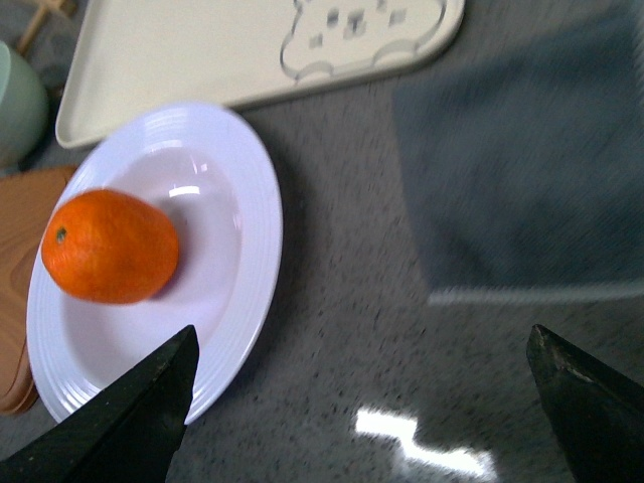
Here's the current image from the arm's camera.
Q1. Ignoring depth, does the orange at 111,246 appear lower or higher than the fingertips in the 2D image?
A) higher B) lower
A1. A

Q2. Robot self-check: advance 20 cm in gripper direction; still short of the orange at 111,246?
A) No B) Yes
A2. A

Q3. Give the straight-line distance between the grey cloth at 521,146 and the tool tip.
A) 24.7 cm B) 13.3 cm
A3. B

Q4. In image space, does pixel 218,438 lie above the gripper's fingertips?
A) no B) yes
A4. A

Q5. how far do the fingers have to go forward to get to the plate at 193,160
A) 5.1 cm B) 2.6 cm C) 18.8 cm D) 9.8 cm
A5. C

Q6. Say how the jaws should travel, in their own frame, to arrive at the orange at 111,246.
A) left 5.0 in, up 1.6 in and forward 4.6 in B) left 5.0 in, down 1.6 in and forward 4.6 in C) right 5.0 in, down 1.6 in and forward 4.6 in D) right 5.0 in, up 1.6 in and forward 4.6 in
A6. B

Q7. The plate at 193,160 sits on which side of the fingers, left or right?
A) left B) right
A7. A

